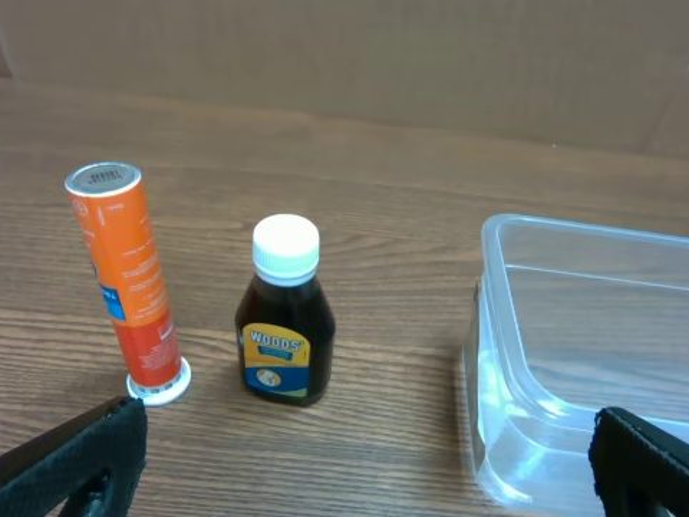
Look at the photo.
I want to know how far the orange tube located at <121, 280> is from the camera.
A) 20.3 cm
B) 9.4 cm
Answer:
A
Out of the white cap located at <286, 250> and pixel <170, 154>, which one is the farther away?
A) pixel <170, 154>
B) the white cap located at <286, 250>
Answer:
A
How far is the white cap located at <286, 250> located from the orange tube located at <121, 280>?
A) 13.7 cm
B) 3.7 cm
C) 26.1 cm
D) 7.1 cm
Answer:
D
